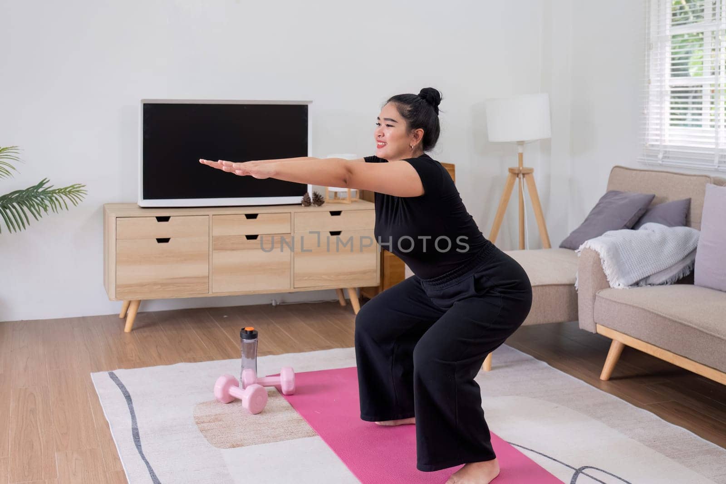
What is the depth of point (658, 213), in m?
3.527
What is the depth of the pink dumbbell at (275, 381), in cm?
294.1
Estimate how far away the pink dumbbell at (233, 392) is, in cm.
279.9
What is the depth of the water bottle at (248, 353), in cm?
293.4
